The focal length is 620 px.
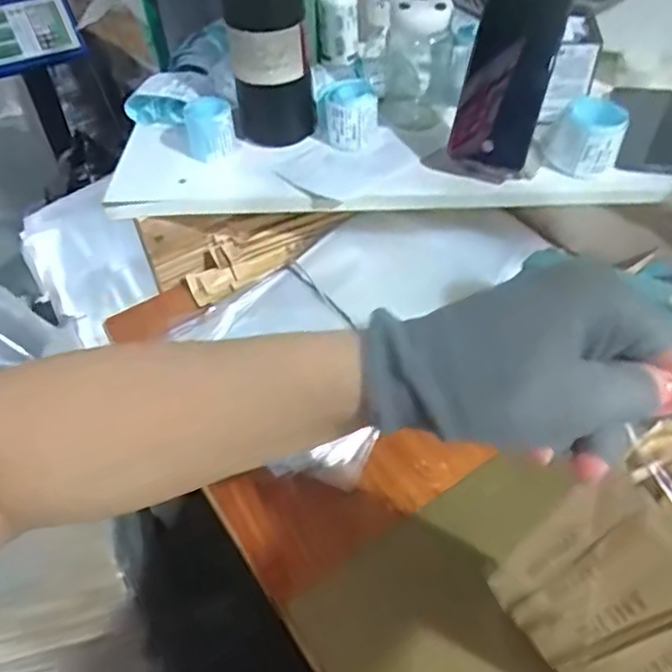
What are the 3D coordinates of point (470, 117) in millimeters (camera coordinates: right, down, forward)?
(131, -214, 611)

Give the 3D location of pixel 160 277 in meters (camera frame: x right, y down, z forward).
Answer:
(-0.200, -0.067, 0.711)

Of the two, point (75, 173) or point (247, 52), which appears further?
point (75, 173)

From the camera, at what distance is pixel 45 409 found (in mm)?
264

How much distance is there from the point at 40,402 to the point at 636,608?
0.289m

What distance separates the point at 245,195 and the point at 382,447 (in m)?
0.299

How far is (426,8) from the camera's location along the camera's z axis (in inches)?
24.08

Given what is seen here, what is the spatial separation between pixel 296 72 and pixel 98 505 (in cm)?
49.3

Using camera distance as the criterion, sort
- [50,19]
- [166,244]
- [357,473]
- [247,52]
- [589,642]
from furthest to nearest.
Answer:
[50,19] → [166,244] → [247,52] → [357,473] → [589,642]

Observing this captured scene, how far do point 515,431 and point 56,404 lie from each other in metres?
0.189

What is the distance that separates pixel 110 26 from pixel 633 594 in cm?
150.8

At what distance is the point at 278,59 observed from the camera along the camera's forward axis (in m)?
0.607

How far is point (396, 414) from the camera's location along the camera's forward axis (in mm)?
239

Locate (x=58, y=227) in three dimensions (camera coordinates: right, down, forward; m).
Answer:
(-0.493, -0.194, 1.110)

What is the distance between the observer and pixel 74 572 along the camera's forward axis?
2.000 feet

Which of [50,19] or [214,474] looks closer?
[214,474]

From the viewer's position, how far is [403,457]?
0.563 m

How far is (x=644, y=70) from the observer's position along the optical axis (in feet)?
2.347

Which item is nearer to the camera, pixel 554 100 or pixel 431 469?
pixel 431 469

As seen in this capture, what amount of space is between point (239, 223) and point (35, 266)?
1.935ft

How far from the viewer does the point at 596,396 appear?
230mm

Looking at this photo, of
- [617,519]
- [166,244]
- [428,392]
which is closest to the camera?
[428,392]

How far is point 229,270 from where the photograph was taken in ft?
2.313
